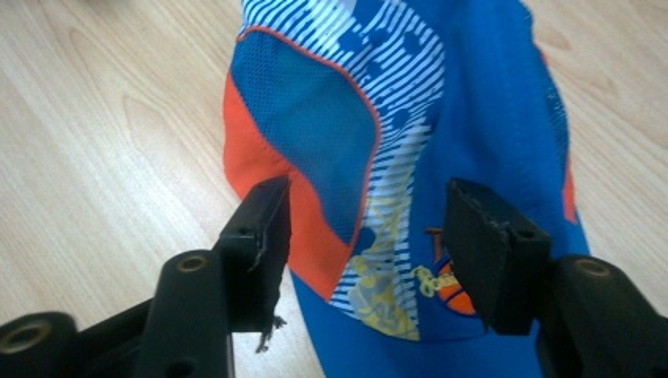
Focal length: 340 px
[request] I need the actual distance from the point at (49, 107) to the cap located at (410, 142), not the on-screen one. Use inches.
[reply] Straight line: 8.3in.
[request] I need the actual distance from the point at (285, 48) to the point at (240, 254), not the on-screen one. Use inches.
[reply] Straight line: 4.5in.
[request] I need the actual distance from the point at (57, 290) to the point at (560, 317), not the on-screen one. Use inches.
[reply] Straight line: 9.0in.
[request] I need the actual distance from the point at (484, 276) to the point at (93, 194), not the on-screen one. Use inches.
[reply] Straight line: 8.1in.
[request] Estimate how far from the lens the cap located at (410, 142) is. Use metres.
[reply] 0.139m or so.
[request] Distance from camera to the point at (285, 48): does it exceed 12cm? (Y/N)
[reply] Y
